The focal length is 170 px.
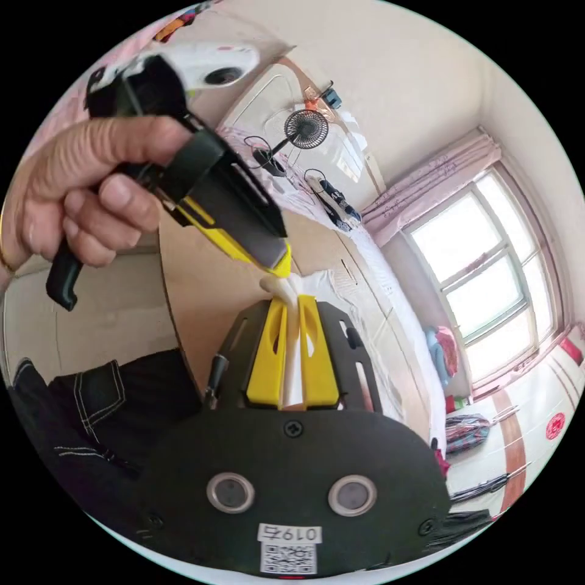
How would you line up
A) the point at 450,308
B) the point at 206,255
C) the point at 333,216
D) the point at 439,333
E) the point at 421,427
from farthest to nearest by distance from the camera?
the point at 450,308 → the point at 439,333 → the point at 333,216 → the point at 421,427 → the point at 206,255

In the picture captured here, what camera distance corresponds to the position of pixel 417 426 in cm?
58.5

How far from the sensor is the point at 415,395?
2.404ft

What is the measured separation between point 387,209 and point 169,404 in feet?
10.215

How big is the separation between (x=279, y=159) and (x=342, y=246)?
28.63 inches

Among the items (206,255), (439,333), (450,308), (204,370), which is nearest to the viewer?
(204,370)

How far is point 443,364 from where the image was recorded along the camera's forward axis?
1.709 meters

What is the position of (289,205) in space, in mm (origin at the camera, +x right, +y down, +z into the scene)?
(-26, -410, 693)

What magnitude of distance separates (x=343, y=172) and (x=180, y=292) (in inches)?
80.15

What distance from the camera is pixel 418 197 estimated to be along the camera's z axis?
200.0cm

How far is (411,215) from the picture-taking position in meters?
2.134

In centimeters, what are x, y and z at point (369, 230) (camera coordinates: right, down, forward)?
(123.1, -113.1, 256.6)

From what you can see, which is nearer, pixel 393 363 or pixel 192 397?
pixel 192 397

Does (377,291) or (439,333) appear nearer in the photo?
(377,291)

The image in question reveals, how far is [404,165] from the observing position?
6.053 feet

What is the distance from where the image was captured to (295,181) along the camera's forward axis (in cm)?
100.3

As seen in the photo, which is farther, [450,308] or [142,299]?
[450,308]

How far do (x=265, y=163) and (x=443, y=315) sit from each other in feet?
10.169

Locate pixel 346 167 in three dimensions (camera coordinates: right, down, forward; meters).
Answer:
(0.554, -1.419, 1.492)

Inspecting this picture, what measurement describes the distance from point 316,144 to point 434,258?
286.2 cm

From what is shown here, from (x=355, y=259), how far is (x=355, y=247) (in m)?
0.242

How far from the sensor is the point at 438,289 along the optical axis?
225.0 centimetres

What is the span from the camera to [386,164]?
1.743 metres
